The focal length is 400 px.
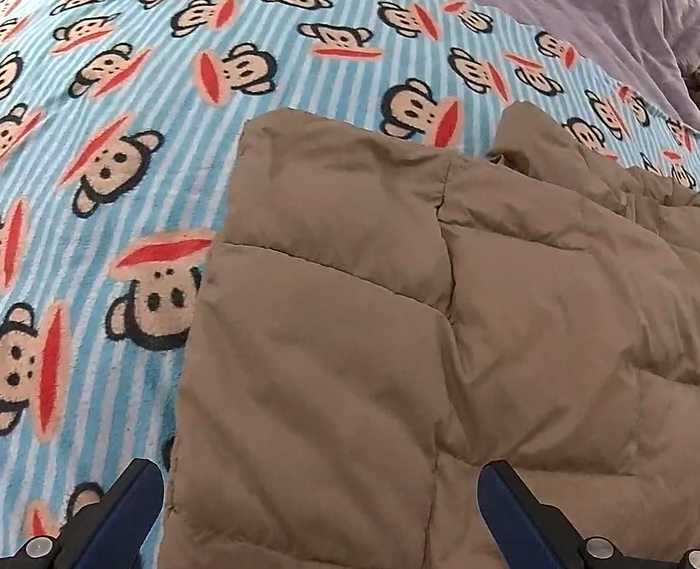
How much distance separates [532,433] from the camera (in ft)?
0.583

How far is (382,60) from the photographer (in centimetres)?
33.1

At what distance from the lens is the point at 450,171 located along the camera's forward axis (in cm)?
24.2

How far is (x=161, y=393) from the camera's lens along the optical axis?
189 mm

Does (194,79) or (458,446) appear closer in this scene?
(458,446)

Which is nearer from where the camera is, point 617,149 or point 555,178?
point 555,178

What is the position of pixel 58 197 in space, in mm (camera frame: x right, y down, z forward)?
(-200, -71, 224)

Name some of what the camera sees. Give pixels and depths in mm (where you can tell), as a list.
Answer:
- tan quilted puffer jacket [478,349]
- blue striped monkey-print blanket [11,245]: 207 mm

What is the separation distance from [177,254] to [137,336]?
0.177 feet

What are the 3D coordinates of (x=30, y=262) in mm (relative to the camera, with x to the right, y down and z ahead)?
(-209, -24, 205)

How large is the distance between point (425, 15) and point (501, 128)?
0.741ft

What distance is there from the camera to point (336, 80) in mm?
306

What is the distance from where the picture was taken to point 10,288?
19.6cm

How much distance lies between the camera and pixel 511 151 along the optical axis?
26.9 centimetres

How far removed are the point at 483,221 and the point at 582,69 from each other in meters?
0.438

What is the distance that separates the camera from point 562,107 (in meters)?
0.386

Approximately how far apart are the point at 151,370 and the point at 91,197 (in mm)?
132

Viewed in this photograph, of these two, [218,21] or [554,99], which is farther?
[554,99]
